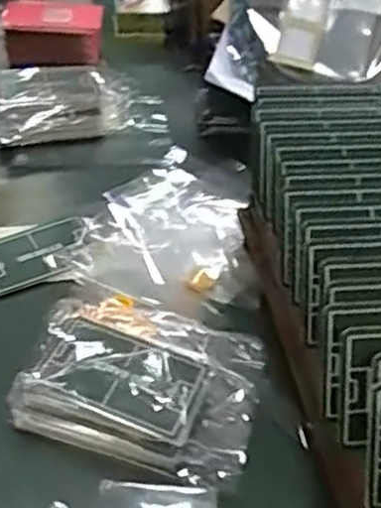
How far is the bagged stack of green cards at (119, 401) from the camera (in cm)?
37.2
